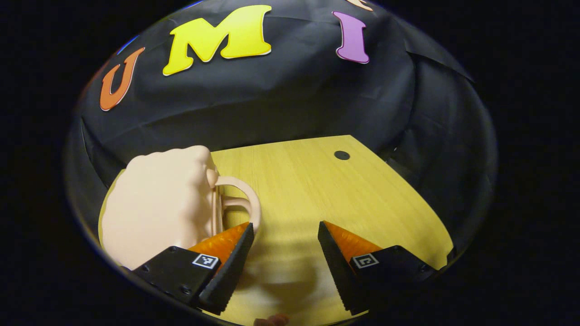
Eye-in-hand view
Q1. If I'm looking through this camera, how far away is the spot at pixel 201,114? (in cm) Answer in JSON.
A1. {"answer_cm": 33.9}

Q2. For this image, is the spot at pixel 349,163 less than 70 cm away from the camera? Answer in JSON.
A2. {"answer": true}

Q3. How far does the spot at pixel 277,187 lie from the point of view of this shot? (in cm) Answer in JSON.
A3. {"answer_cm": 34.8}

